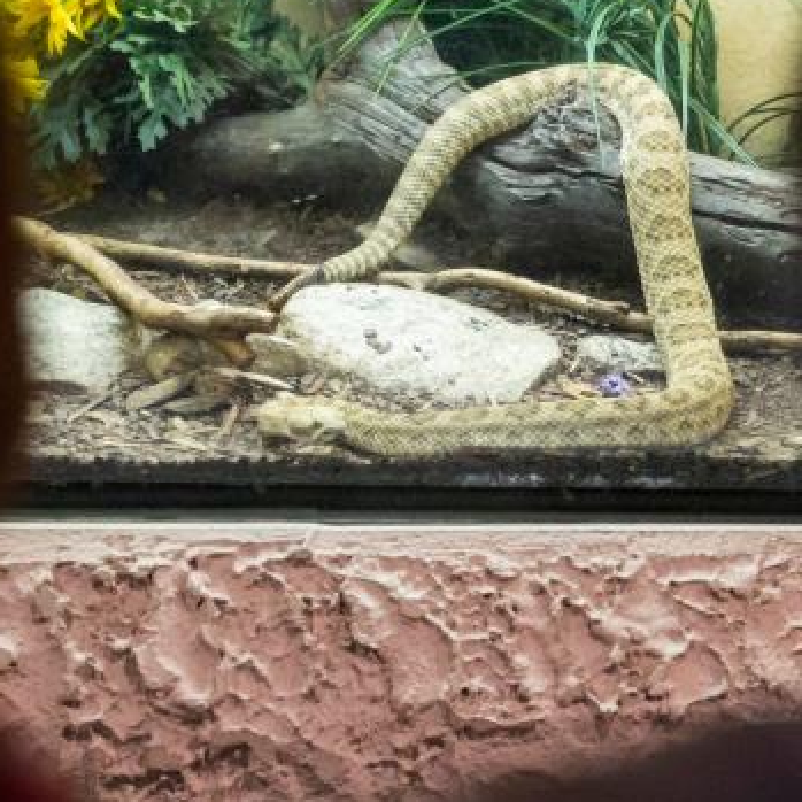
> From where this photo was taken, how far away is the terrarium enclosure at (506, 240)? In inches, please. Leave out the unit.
104.2
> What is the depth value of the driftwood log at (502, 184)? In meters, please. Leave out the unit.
2.631
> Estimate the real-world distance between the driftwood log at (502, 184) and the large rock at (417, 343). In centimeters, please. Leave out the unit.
15.1
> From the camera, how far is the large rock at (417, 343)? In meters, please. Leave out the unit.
2.597
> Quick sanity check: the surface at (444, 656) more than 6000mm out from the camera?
No
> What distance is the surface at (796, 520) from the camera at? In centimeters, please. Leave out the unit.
258.2
